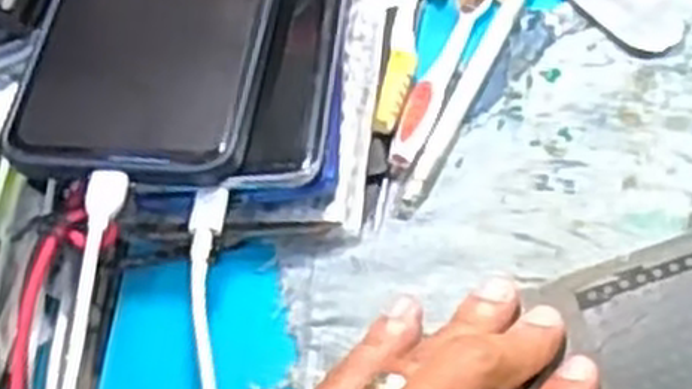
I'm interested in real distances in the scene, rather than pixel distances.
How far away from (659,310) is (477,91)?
11.6 cm

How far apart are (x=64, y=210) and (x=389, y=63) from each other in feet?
0.423

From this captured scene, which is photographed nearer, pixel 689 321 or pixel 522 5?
pixel 689 321

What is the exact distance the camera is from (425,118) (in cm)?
40.9

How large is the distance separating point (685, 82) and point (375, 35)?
0.123m

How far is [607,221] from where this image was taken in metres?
0.379

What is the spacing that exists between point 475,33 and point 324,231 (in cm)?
10.6

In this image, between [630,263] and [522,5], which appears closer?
[630,263]

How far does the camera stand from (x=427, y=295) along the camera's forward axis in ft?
1.235

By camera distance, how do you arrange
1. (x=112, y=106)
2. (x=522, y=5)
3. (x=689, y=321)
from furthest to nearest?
(x=522, y=5)
(x=112, y=106)
(x=689, y=321)

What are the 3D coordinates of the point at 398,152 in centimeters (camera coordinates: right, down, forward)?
(2.0, -1.6, 40.2)

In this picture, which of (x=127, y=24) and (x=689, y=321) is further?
(x=127, y=24)

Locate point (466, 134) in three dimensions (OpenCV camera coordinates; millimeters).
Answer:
(46, -23, 410)

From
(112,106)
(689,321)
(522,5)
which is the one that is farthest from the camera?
(522,5)

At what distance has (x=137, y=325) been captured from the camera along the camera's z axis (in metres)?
0.398

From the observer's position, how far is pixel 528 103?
0.413 metres

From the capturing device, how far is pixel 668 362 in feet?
1.132

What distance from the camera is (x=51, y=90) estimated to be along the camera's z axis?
39.6 cm

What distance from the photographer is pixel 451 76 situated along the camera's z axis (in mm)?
423

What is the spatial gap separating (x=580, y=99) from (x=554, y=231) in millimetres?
61

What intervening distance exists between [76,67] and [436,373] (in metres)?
0.177

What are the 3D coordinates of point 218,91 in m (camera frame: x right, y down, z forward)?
(-0.044, -0.036, 0.388)

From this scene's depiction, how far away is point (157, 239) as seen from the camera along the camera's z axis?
0.411 m
